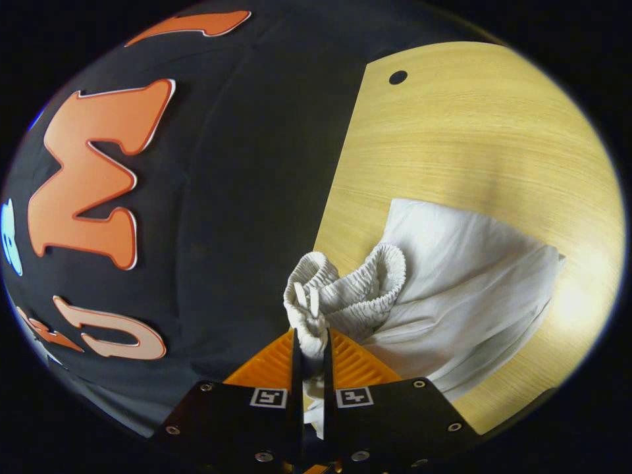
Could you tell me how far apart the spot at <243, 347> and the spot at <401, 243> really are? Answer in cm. 70 centimetres.
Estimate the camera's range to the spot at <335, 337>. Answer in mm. 123 millimetres.
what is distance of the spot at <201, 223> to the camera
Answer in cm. 40 centimetres.
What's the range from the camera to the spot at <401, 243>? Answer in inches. 9 inches.
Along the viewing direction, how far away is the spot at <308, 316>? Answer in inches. 5 inches.
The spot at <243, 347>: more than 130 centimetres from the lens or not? No.
